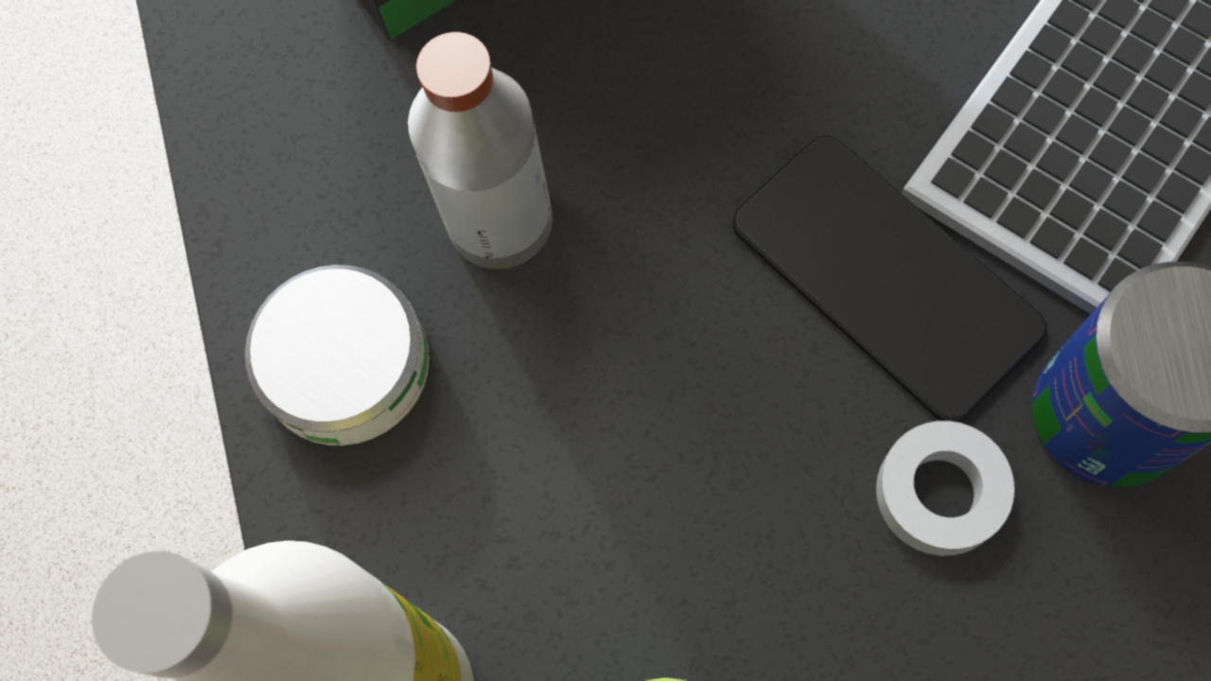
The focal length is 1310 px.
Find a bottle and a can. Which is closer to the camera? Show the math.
Bottle: at (480, 153), depth ≈ 56.7 cm
Can: at (337, 355), depth ≈ 62.9 cm
Depths: 56.7 < 62.9
Closer: bottle
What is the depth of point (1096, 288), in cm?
64.4
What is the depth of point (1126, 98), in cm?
67.6
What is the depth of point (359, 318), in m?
0.634
